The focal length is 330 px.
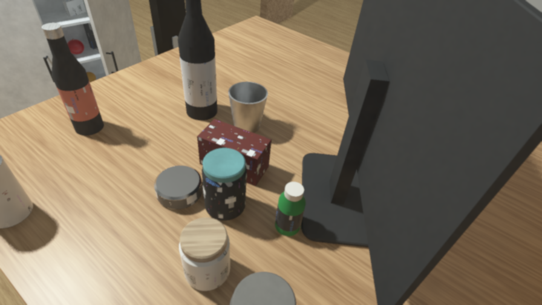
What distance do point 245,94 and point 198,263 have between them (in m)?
0.437

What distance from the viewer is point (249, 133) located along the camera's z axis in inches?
26.01

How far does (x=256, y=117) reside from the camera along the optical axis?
74.4 centimetres

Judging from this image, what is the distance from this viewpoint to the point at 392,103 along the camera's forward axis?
433 millimetres

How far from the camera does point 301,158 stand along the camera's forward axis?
2.399 feet

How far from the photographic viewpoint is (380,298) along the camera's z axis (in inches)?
15.76

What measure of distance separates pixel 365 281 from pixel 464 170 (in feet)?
1.121

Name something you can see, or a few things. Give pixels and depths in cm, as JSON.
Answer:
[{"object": "jar", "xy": [224, 183], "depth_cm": 53.1}, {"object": "box", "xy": [239, 142], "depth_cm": 63.9}, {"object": "monitor", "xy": [426, 131], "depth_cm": 32.7}, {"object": "bottle", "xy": [72, 83], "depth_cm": 64.6}]

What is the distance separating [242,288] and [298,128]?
1.583ft

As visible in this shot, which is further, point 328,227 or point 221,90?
point 221,90

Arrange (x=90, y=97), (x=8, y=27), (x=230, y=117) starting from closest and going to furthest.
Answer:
(x=90, y=97), (x=230, y=117), (x=8, y=27)

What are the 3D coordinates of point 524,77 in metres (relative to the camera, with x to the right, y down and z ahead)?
(0.154, -0.046, 0.203)

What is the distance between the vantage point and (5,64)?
4.820ft

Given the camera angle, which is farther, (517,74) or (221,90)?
(221,90)

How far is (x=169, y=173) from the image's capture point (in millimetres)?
624

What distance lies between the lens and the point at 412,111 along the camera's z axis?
36.6 centimetres

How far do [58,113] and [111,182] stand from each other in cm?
27.5

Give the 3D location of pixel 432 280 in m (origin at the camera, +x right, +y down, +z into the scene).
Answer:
(0.264, 0.210, 0.548)
